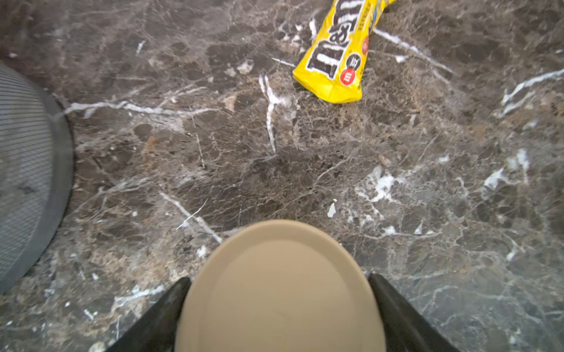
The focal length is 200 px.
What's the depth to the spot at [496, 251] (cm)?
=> 15.4 centimetres
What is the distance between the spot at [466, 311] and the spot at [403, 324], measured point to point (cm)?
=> 13.6 centimetres
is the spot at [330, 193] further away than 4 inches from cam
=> yes
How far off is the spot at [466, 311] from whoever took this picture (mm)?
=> 149 millimetres
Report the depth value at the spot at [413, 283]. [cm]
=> 15.3 centimetres
